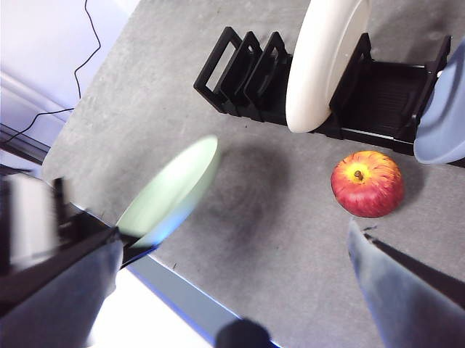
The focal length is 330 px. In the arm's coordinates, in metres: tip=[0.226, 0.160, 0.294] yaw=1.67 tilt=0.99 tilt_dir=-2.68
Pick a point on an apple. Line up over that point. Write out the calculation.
Apple: at (367, 183)
Spot straight below the gripper: (361, 317)
Error right in the image ≈ 0.039 m
Error up in the image ≈ 0.119 m
Image right, in the arm's axes = (cos(yaw), sin(yaw)) = (cos(1.67), sin(1.67)) = (-0.099, 0.995)
Image up, in the arm's axes = (-sin(yaw), cos(yaw)) = (-0.995, -0.099)
Move = error right × image right + error up × image up = 0.039 × (-0.099, 0.995) + 0.119 × (-0.995, -0.099) = (-0.122, 0.027) m
New position = tip + move = (0.226, 0.160) + (-0.122, 0.027) = (0.104, 0.187) m
Length of the move = √((-0.122)² + 0.027²) = 0.125 m
Lined up before the move (within 0.02 m)? 0.125 ≥ 0.02, so no
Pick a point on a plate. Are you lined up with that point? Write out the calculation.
Plate: at (171, 191)
Spot straight below the gripper: (361, 317)
Error right in the image ≈ -0.215 m
Error up in the image ≈ 0.165 m
Image right, in the arm's axes = (cos(yaw), sin(yaw)) = (cos(1.67), sin(1.67)) = (-0.099, 0.995)
Image up, in the arm's axes = (-sin(yaw), cos(yaw)) = (-0.995, -0.099)
Move = error right × image right + error up × image up = -0.215 × (-0.099, 0.995) + 0.165 × (-0.995, -0.099) = (-0.143, -0.230) m
New position = tip + move = (0.226, 0.160) + (-0.143, -0.230) = (0.083, -0.070) m
Length of the move = √((-0.143)² + (-0.230)²) = 0.271 m
Lined up (within 0.02 m)? 0.271 ≥ 0.02, so no
